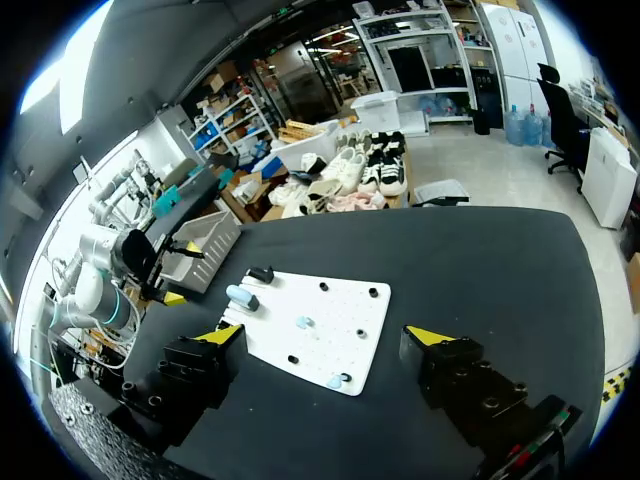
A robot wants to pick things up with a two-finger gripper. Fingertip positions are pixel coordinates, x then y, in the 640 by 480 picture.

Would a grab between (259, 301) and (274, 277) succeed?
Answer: No

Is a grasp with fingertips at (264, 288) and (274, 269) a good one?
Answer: Yes

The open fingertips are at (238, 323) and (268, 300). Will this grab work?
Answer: No

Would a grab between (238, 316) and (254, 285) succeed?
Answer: Yes

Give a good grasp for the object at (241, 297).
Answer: [[240, 311], [251, 289]]

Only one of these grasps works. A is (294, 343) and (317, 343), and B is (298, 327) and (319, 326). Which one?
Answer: B

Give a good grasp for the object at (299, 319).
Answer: [[297, 344], [318, 308]]

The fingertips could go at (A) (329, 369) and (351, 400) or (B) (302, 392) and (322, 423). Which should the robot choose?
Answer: A

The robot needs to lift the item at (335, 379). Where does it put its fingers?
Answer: [[329, 375], [350, 396]]

